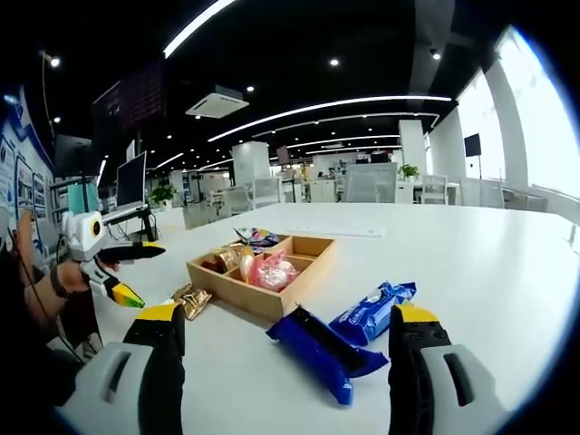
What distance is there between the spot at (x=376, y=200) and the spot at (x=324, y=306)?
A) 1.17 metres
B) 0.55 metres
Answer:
A)
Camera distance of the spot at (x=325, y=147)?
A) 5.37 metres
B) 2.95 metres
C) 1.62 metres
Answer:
A)
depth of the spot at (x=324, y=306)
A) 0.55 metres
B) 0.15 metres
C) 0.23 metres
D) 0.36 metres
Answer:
C)
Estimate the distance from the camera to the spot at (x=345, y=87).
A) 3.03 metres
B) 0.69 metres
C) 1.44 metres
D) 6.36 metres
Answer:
A)
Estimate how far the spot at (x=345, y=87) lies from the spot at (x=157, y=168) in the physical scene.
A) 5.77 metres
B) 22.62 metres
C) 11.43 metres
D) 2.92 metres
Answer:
A)
